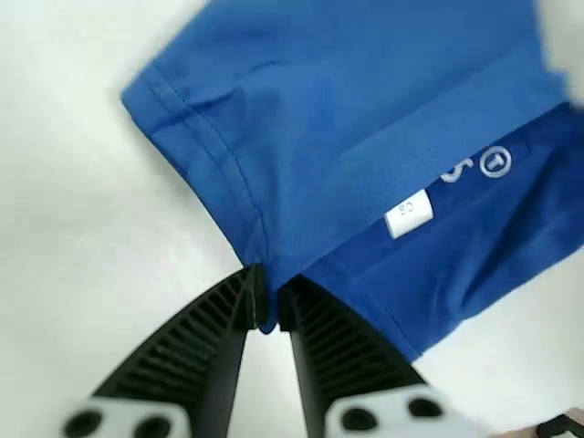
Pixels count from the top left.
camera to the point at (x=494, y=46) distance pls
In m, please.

The depth is 0.161 metres.

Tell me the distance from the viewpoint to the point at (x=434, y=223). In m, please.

About 0.185 metres.

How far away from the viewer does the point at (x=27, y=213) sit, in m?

Estimated at 0.205 metres.

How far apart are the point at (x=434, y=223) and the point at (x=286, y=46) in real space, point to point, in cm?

It's about 9.9 centimetres.

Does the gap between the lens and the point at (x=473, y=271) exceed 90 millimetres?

Yes

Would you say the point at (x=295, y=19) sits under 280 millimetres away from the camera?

Yes

